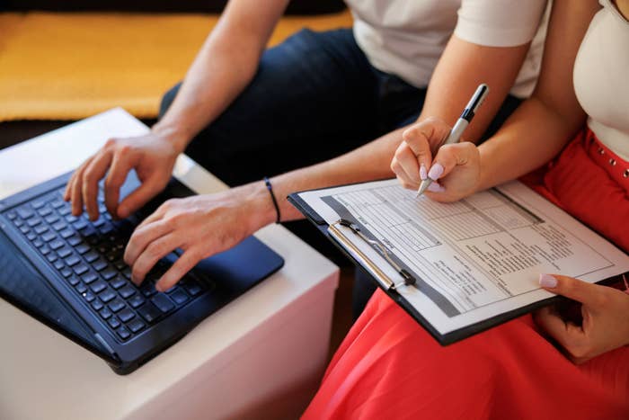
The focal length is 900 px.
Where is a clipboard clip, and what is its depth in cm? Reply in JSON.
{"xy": [382, 252], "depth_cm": 86.8}
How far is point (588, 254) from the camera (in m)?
0.943
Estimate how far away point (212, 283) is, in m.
1.001
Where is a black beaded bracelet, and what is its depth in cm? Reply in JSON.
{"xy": [272, 198], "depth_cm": 105.0}
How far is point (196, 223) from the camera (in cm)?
100.3
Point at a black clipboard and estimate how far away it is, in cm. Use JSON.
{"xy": [406, 304], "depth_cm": 82.4}
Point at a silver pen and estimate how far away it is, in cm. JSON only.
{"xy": [460, 126], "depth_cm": 91.6}
